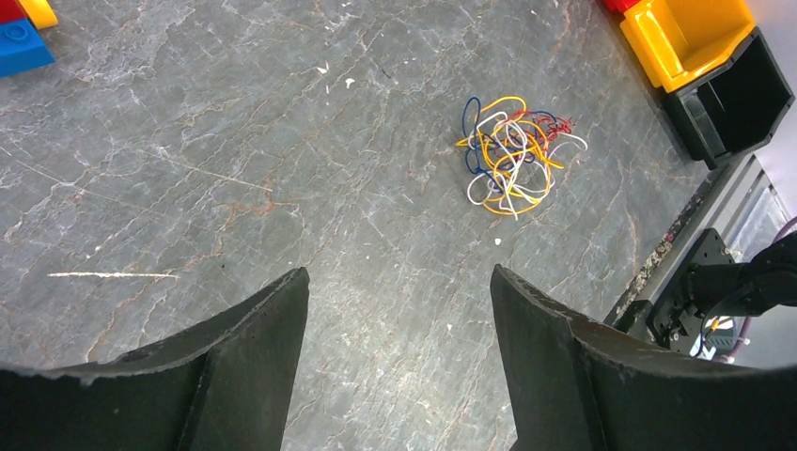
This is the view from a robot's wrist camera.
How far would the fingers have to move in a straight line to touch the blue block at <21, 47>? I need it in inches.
about 10.0in
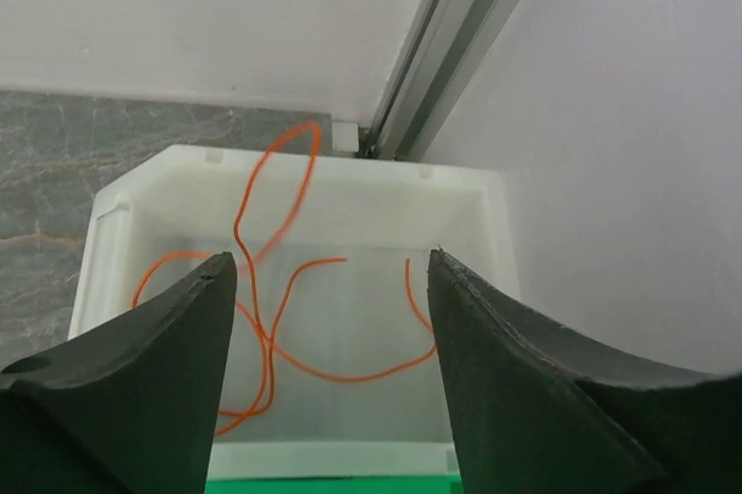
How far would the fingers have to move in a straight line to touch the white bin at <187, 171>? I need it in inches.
about 3.6in
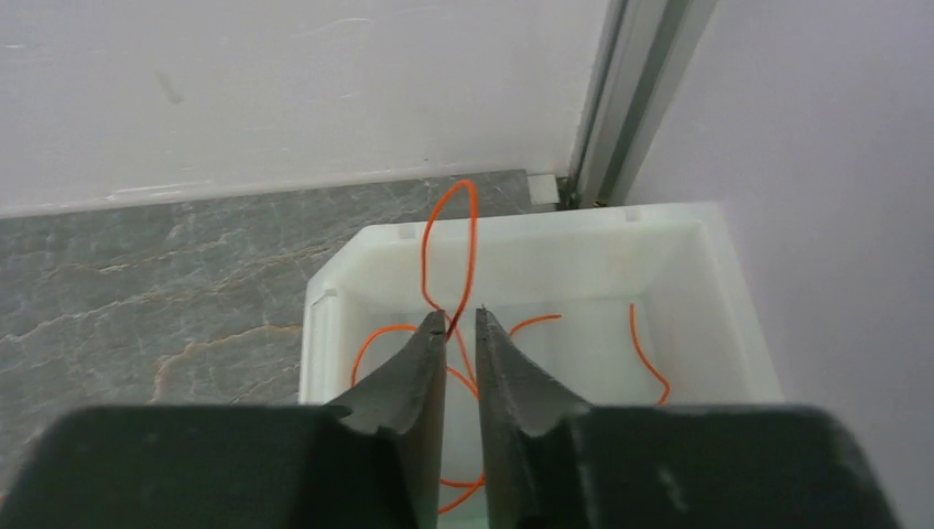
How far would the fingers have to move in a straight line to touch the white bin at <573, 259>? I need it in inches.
about 3.1in
